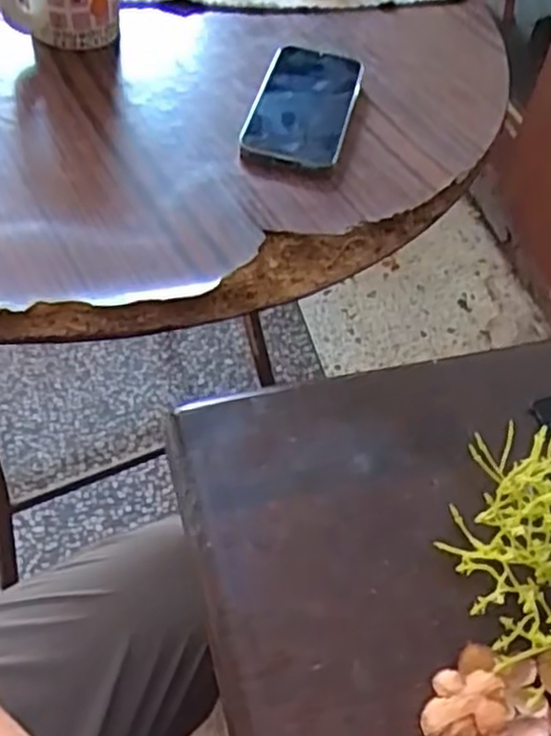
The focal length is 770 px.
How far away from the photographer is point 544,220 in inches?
63.37

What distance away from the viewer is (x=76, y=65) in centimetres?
67.9

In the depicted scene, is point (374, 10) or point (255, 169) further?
point (374, 10)

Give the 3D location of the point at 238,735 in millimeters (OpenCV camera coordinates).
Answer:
(-15, 146, 308)

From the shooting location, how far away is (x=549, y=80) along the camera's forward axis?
4.839ft

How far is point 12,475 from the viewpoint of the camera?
1.27 m

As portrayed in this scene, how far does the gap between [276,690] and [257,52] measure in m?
0.59

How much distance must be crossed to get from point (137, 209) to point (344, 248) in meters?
0.15

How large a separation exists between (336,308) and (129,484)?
60.6 centimetres

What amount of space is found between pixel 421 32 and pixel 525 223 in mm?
952

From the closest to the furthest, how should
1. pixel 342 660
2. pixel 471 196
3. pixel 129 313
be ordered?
pixel 342 660, pixel 129 313, pixel 471 196

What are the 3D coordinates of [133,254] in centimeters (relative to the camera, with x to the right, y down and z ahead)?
(-9.8, -7.8, 52.5)

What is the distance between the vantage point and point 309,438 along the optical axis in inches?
15.57

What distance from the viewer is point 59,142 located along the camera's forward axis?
60.2 cm

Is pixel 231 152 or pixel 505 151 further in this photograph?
pixel 505 151

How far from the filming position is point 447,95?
0.72 metres

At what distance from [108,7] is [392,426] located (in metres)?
0.50

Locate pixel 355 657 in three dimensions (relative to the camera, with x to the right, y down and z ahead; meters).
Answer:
(0.034, 0.122, 0.327)

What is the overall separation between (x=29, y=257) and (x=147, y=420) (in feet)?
2.83

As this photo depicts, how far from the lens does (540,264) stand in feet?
5.48

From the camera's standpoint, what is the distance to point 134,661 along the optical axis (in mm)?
536

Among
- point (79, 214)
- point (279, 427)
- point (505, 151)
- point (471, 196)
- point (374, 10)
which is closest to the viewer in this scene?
point (279, 427)

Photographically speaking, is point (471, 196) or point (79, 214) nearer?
point (79, 214)
